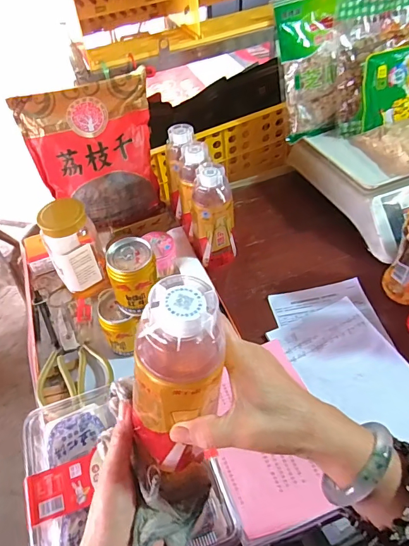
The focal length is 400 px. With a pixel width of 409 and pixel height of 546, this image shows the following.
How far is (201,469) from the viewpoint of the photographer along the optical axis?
0.353 meters

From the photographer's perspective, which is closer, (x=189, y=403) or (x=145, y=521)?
(x=189, y=403)

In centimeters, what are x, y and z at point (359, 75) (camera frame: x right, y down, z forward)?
(24.5, -31.7, 65.3)

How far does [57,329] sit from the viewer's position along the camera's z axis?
1.996 ft

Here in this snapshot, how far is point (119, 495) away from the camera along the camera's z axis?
12.40 inches

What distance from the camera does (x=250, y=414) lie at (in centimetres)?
28.7

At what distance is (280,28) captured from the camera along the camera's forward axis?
0.638m

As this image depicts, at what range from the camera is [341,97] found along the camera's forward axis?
685 mm

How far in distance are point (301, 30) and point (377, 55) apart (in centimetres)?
12.3

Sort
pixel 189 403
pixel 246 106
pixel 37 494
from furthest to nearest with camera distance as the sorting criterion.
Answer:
pixel 246 106 → pixel 37 494 → pixel 189 403

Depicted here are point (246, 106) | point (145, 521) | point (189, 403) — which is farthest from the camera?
point (246, 106)

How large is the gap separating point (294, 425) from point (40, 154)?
20.83 inches

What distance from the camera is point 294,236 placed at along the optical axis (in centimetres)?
70.0

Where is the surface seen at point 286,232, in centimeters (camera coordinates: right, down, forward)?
(13.8, -7.2, 70.8)

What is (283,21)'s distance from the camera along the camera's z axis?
0.633 meters

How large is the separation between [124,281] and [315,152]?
0.432 metres

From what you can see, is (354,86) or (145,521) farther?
(354,86)

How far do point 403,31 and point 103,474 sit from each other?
2.396 ft

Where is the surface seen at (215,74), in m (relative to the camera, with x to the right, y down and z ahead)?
(0.059, -1.164, 2.316)

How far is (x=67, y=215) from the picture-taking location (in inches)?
22.31

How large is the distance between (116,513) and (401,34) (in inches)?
29.18

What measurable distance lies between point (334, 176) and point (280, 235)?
0.132 metres

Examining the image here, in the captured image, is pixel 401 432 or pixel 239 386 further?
pixel 401 432
